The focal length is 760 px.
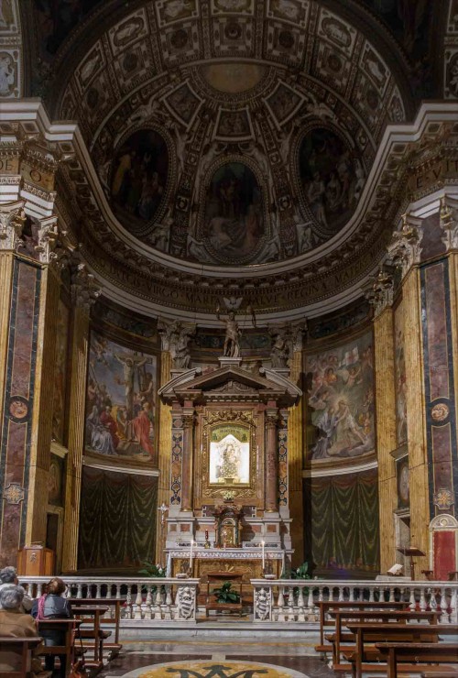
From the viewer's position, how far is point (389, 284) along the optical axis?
1972 cm

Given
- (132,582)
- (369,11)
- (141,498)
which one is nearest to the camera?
(132,582)

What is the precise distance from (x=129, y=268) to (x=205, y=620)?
39.7ft

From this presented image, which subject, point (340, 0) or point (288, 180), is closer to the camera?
point (340, 0)

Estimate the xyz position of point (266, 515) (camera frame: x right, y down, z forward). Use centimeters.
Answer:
(92, 437, 1883)

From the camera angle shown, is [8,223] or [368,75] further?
[368,75]

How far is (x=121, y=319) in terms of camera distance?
2277 cm

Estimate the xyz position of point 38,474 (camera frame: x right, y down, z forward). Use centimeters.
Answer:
(-396, 280, 1574)

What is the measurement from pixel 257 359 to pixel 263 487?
6058 mm

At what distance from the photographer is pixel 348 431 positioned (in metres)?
21.8

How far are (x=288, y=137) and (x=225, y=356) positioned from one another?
785 cm

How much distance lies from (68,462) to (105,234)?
6539 millimetres

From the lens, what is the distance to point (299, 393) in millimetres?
19781

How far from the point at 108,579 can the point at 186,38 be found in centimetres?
1494

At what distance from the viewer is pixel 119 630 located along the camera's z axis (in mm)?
12453

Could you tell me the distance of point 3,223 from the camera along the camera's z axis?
1647cm

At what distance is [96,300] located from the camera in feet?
69.5

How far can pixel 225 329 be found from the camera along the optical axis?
80.1ft

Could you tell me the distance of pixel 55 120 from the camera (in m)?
17.8

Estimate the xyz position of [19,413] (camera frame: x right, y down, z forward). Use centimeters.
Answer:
(-436, 155, 1583)

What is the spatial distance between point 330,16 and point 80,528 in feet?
47.3

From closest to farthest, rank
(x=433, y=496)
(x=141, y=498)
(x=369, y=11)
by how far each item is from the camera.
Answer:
(x=433, y=496)
(x=369, y=11)
(x=141, y=498)

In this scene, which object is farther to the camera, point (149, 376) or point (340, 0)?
point (149, 376)
